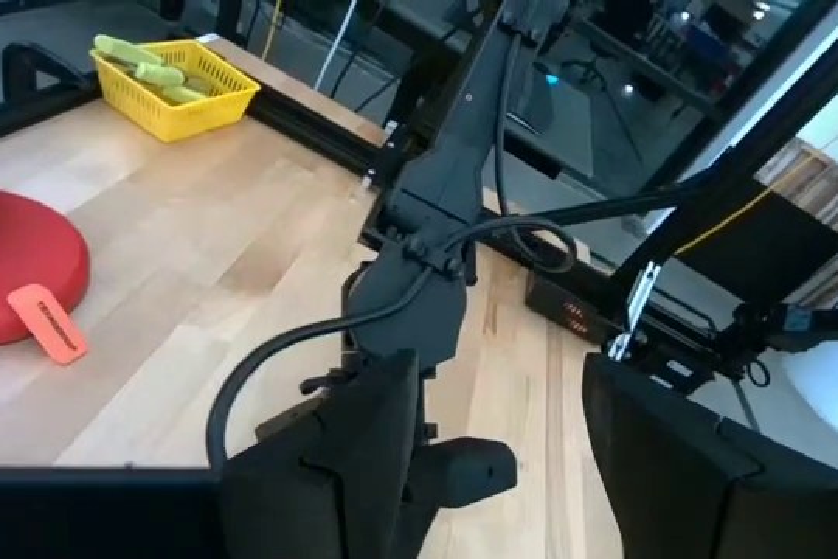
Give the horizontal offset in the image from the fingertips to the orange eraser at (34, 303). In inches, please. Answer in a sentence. Measured left/right from the fingertips, the orange eraser at (34, 303) sits 11.9 in to the left.
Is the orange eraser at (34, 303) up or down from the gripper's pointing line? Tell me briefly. The gripper should go down.
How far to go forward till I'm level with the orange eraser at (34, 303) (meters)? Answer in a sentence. Along the tool axis, the orange eraser at (34, 303) sits beyond the tool tip by 0.225 m.
